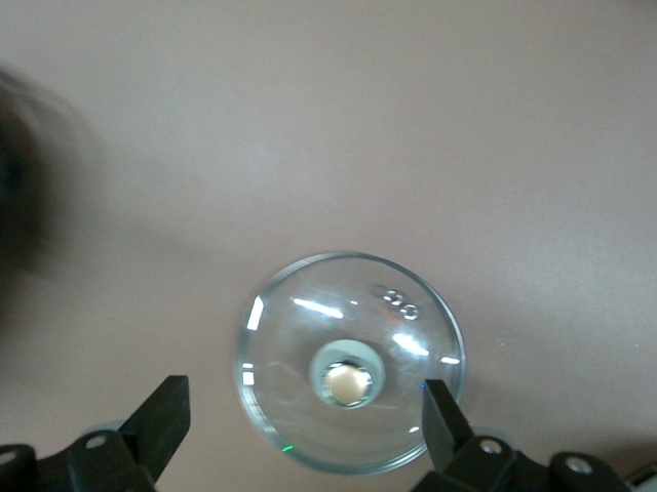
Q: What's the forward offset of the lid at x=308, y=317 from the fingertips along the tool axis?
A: about 25.9 cm
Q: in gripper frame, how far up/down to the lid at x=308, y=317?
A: down 3.2 cm
